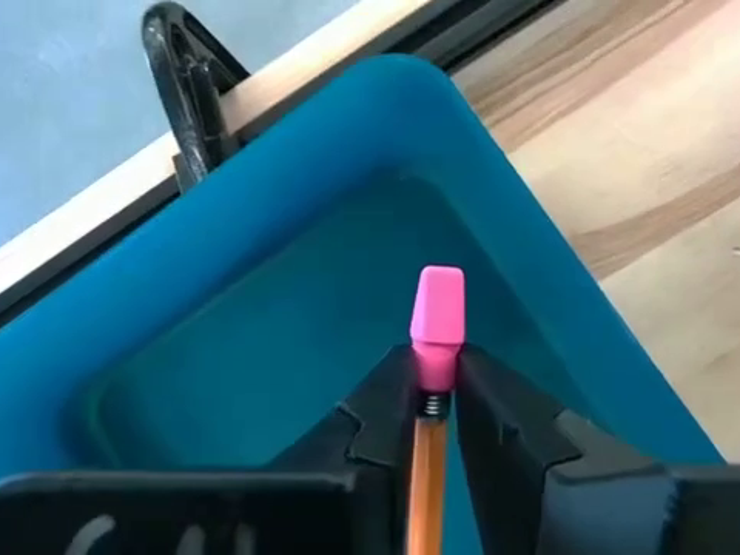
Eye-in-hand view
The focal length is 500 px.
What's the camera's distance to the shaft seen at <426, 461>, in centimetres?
10.0
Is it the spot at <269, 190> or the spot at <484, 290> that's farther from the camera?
spot at <484, 290>
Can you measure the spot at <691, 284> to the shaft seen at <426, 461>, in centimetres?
12.9
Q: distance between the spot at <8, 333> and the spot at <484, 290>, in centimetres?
14.7
